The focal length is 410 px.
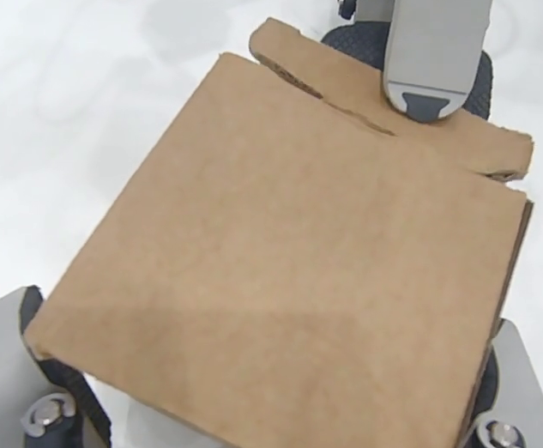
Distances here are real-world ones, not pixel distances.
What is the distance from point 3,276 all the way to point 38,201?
35 mm

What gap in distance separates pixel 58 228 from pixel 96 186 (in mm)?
24

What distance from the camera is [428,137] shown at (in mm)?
107

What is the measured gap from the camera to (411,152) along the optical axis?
104mm

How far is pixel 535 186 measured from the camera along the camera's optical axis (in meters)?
0.205

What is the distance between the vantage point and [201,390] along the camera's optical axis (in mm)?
68

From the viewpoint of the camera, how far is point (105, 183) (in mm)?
182

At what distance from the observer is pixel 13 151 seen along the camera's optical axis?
18.6 cm

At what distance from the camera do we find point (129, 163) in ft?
0.615

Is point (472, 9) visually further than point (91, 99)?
No

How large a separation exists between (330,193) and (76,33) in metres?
0.188

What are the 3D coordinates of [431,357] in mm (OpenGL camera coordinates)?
(33, -27, -79)

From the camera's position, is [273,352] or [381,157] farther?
[381,157]

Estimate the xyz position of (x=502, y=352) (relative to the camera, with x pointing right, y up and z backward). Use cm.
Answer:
(5.6, -3.0, -9.4)

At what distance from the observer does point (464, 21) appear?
94 millimetres

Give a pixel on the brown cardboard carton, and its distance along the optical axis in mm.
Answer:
[308, 271], 82 mm

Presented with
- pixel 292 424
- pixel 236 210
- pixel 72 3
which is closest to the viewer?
pixel 292 424

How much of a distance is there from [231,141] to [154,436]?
10.3 cm
